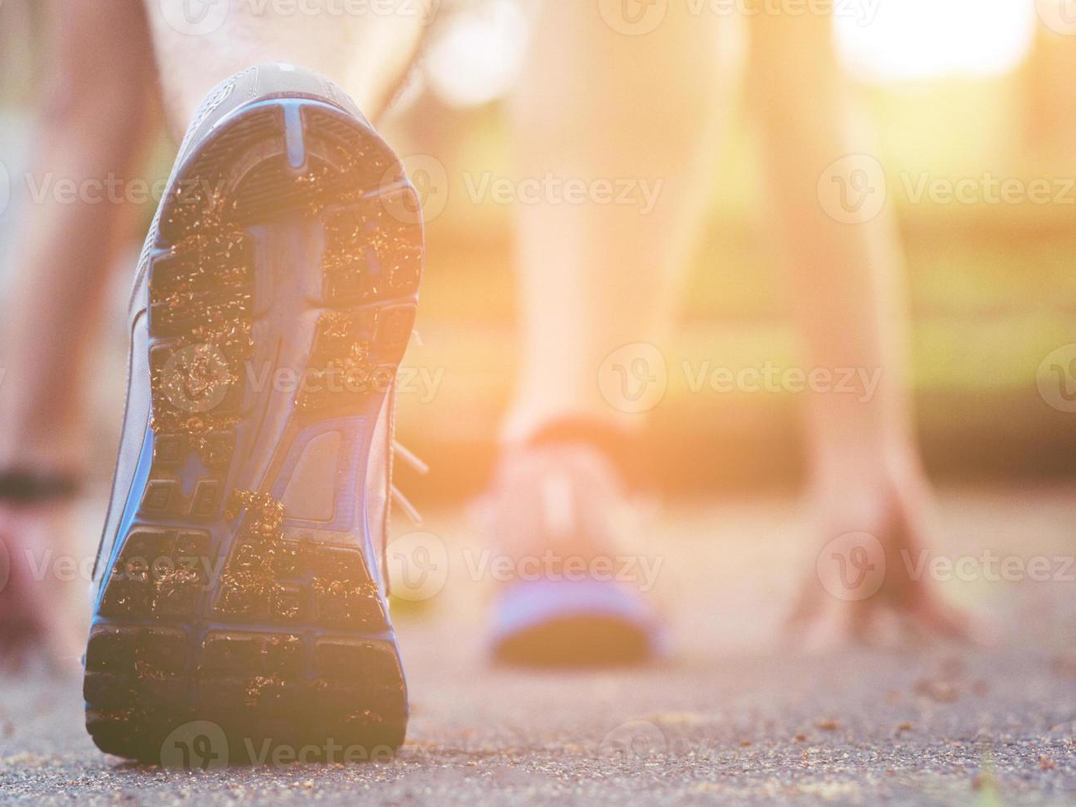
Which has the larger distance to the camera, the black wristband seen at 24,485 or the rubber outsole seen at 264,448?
The black wristband
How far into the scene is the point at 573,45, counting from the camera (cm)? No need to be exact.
105 centimetres
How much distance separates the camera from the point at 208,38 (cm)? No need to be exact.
75 centimetres
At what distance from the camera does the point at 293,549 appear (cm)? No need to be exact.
70 centimetres
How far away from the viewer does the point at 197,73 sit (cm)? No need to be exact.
75 centimetres
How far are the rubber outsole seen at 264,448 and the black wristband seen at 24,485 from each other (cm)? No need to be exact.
36 centimetres
